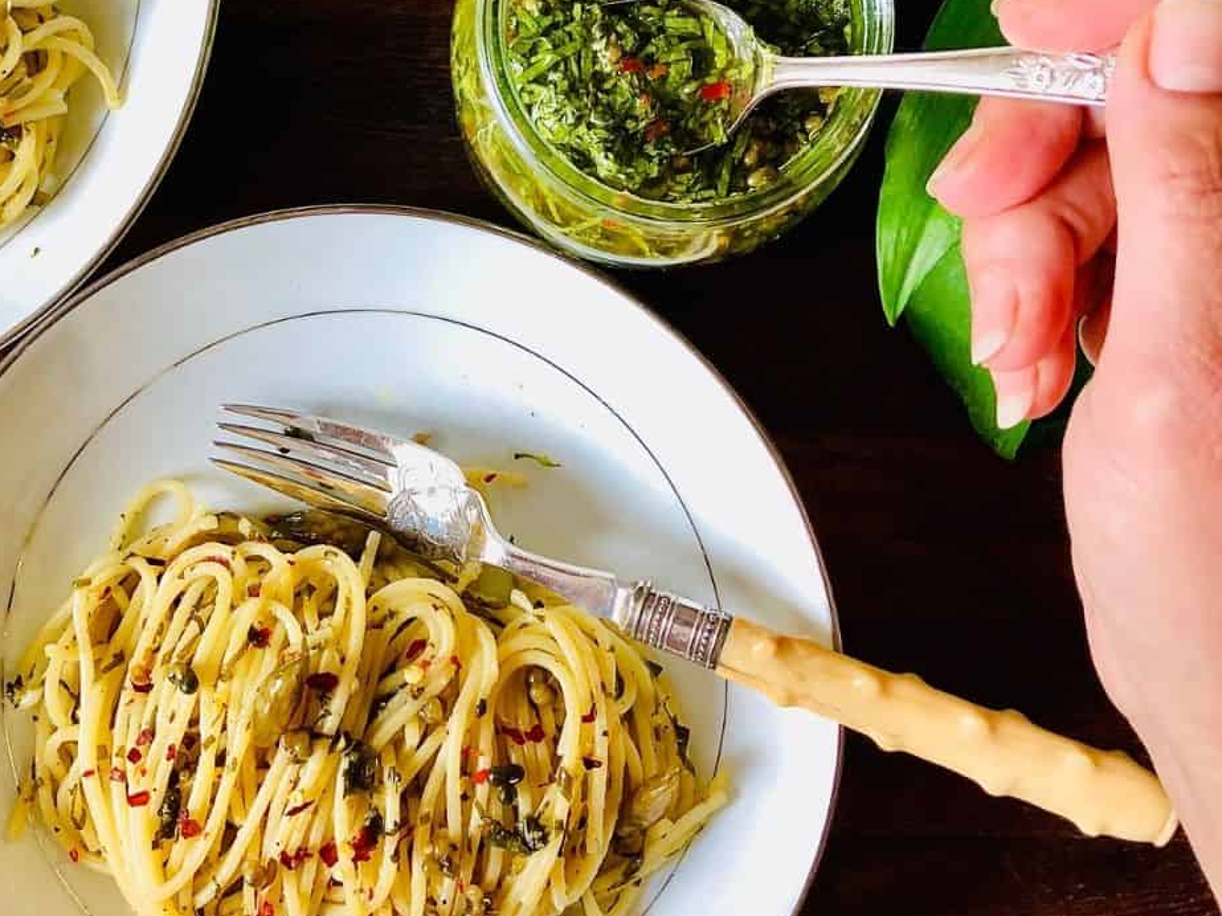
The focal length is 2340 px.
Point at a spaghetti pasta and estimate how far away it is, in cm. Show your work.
Position in the image: (350, 767)
Opposite edges: (20, 665), (656, 867)
Apparent size = sqrt((656 - 20)**2 + (867 - 665)**2) = 667 px
True size ~ 13.5 cm
Distance from the camera = focal length * true size / apparent size = 2340 * 13.5 / 667 = 47.4 cm
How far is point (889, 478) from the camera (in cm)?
49.9
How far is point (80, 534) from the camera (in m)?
0.492
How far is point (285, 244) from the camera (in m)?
0.474
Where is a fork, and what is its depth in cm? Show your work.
Position in the image: (690, 626)
Opposite edges: (221, 420), (1175, 825)
Apparent size = sqrt((1175 - 221)**2 + (825 - 420)**2) = 1036 px
True size ~ 19.9 cm
Distance from the camera = focal length * true size / apparent size = 2340 * 19.9 / 1036 = 44.9 cm
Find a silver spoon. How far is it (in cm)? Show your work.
Position in the image: (902, 73)
Opposite edges: (625, 1), (1106, 73)
Apparent size = sqrt((1106 - 625)**2 + (73 - 1)**2) = 486 px
True size ~ 8.8 cm
Distance from the camera = focal length * true size / apparent size = 2340 * 8.8 / 486 = 42.4 cm
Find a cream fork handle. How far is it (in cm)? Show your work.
Position in the image: (953, 735)
Opposite edges: (724, 642), (1176, 824)
Apparent size = sqrt((1176 - 724)**2 + (824 - 642)**2) = 487 px
True size ~ 9.2 cm
Distance from the camera = focal length * true size / apparent size = 2340 * 9.2 / 487 = 44.2 cm
